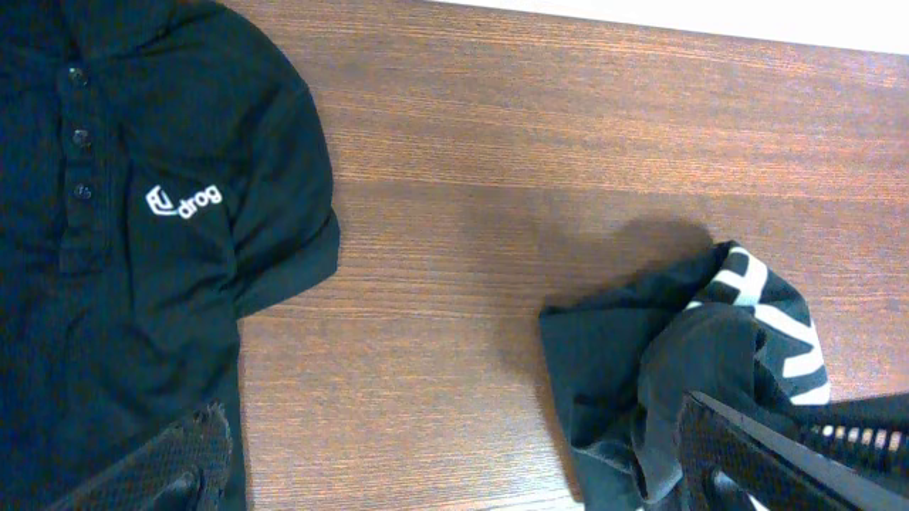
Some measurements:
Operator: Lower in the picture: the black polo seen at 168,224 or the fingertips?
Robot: The fingertips are lower in the picture.
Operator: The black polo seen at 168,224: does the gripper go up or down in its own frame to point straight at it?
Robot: The gripper should go down.
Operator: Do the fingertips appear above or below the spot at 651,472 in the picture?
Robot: The fingertips appear above the spot at 651,472 in the picture.
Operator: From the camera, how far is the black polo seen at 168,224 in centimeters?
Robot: 30.6 centimeters, roughly.
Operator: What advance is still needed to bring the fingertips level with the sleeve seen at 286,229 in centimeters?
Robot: Approximately 22.6 centimeters.
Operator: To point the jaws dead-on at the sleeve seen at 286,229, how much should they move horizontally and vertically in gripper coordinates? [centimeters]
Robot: The sideways and vertical offset from the gripper's axis to the sleeve seen at 286,229 is 11.8 centimeters left and 5.3 centimeters down.
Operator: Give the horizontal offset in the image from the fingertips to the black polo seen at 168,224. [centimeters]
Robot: Best guess: 19.1 centimeters left.
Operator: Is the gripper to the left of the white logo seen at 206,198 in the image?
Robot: No.
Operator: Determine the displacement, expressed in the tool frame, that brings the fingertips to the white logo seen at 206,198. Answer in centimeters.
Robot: It's 16.7 centimeters left, 2.8 centimeters down and 22.3 centimeters forward in the gripper's frame.
